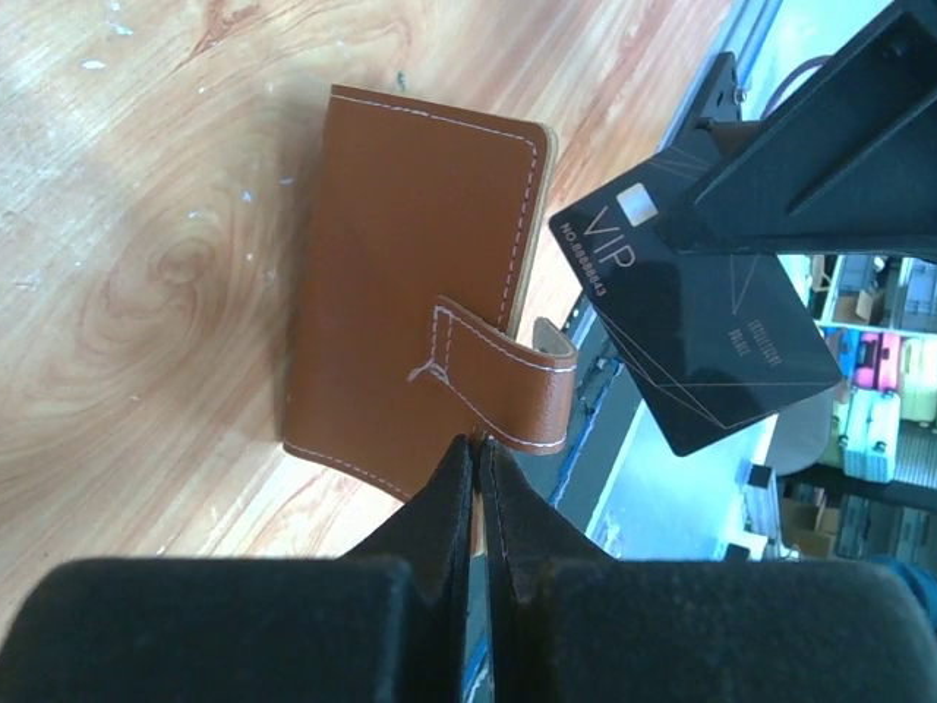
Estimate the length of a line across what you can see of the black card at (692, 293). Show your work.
Actual span ≈ 8.4 cm
Edges: (625, 173), (761, 417)
Apparent span = √((761 − 625)² + (417 − 173)²) = 279 px
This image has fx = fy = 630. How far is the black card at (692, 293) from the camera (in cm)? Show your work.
Distance from the camera = focal length × actual span / apparent span = 630 × 8.4 / 279 = 19.0 cm
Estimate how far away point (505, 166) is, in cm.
13.4
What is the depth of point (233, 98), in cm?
16.5
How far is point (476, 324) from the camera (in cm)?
13.7
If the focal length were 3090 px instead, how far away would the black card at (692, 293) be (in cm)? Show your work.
Distance from the camera = focal length × actual span / apparent span = 3090 × 8.4 / 279 = 93.0 cm
